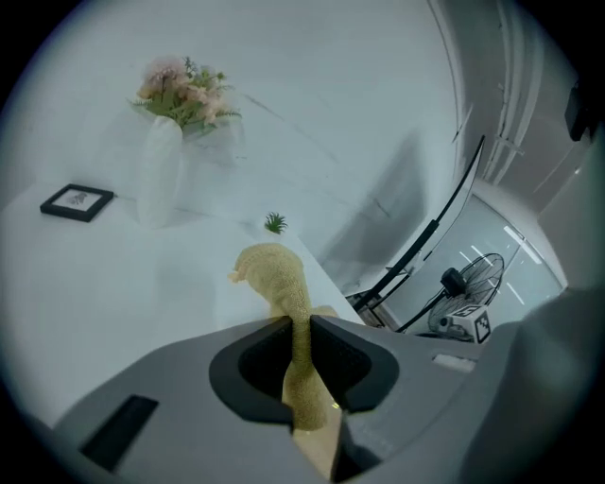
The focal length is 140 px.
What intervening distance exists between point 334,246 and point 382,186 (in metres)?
0.409

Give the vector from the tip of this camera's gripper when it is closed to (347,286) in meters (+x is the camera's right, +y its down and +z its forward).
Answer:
(0.482, 0.417, 1.326)

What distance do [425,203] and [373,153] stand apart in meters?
1.218

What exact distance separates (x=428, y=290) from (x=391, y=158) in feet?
6.670

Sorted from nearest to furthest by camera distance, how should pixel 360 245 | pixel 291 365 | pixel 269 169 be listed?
1. pixel 291 365
2. pixel 269 169
3. pixel 360 245

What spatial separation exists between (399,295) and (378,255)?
1115 mm

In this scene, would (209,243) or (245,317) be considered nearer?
(245,317)

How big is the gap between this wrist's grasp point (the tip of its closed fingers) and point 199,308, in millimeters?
174

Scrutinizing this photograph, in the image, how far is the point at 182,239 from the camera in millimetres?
244

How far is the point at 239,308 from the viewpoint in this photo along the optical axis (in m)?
0.211

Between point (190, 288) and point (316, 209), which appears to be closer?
point (190, 288)

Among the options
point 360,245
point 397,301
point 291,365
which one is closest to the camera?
point 291,365

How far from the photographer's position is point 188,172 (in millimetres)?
261

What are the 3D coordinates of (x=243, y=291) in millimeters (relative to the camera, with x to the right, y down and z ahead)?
(-105, 90, 243)

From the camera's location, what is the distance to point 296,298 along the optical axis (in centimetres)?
10.3

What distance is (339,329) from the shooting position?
7.8cm

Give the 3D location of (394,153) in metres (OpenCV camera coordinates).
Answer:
(0.438, -0.418, 0.534)

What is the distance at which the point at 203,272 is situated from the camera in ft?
0.733

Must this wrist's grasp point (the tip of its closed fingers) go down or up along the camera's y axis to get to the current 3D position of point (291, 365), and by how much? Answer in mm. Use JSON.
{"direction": "down", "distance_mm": 44}

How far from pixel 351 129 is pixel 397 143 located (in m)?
0.313

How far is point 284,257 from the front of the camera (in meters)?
0.114

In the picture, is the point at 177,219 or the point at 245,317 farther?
the point at 177,219

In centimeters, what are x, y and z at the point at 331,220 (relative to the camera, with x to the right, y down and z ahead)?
(13.5, -9.8, 62.5)

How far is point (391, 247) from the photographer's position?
1386mm

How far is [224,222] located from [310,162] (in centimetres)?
30.9

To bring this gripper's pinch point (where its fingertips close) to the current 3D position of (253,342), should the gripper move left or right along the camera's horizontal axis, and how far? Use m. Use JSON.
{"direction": "left", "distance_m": 0.032}

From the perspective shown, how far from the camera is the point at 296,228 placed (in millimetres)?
552
